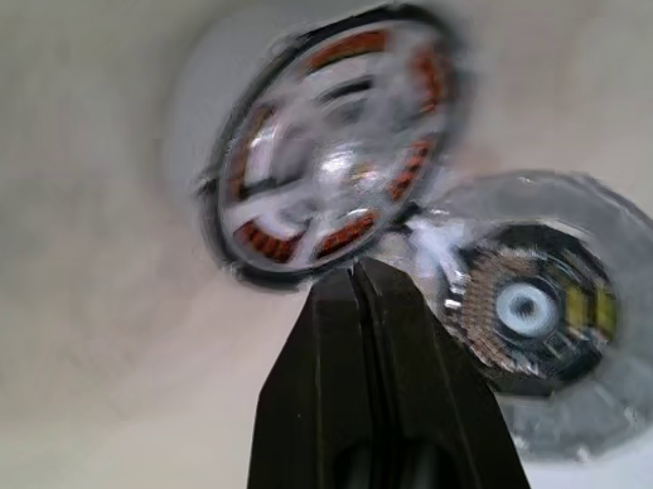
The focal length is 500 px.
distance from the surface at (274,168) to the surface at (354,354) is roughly 73 millimetres
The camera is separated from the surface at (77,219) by 116 millimetres.
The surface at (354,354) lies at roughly 68 millimetres from the camera.
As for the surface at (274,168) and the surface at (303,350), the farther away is the surface at (274,168).
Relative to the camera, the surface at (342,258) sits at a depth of 155 millimetres.
